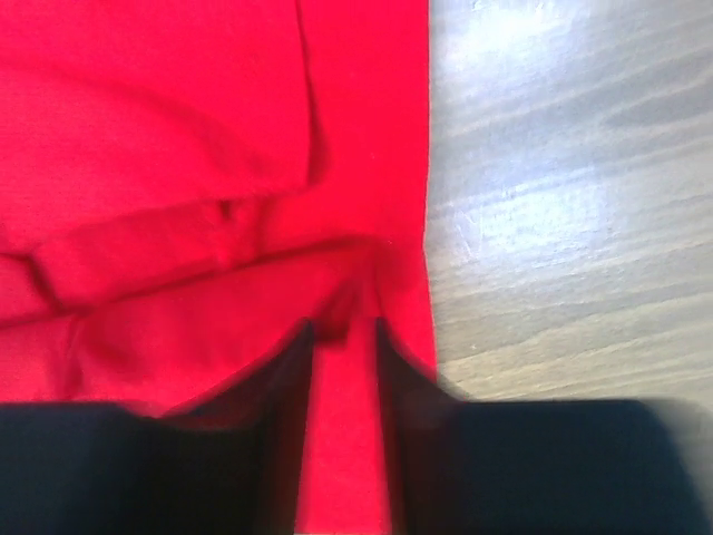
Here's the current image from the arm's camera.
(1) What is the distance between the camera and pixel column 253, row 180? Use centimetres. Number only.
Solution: 16.0
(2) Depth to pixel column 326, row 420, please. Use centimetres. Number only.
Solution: 20.7
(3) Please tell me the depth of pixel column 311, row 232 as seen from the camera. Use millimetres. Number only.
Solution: 173
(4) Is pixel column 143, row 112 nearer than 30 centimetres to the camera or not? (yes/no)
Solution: Yes
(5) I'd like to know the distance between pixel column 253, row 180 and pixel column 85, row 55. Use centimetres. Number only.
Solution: 7.0
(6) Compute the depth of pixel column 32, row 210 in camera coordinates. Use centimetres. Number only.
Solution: 17.0
